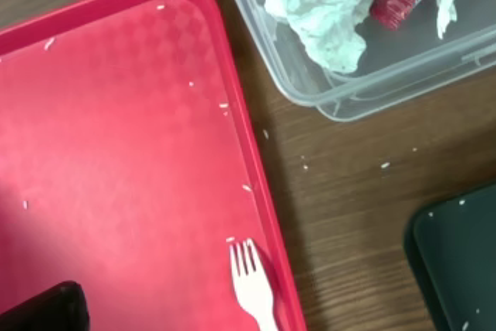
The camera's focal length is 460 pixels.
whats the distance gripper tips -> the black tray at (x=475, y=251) 25.2 cm
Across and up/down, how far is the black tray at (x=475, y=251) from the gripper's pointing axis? right 11.5 cm, then down 13.0 cm
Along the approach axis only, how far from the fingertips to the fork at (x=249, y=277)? 18.6 cm
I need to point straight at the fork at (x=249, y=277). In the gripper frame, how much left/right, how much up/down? left 4.2 cm, then down 15.8 cm
